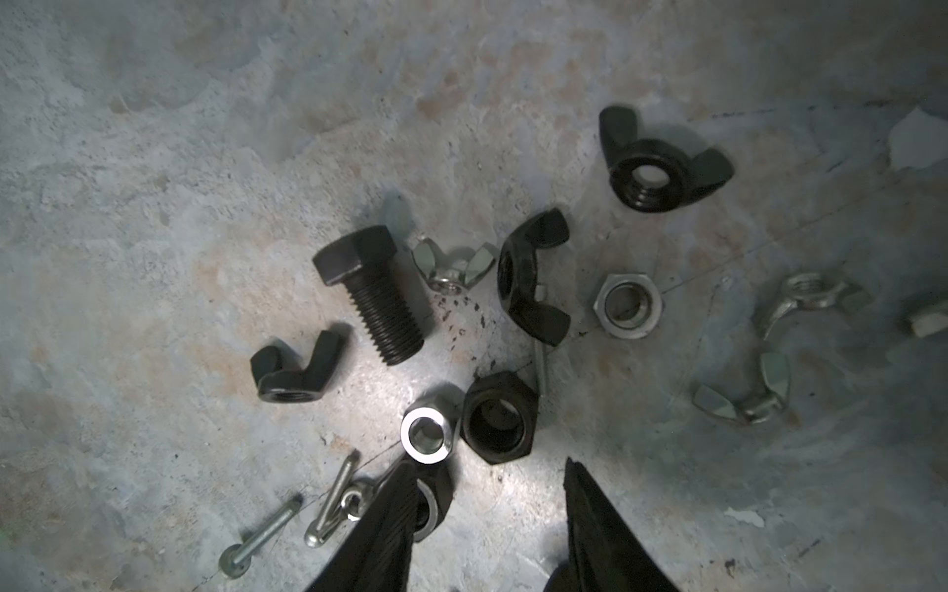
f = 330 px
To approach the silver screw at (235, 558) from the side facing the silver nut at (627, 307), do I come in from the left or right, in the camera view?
right
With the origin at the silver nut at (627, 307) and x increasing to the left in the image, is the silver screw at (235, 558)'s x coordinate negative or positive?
positive
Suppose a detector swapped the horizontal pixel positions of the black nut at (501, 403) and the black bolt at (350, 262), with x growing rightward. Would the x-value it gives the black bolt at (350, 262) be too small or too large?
too large
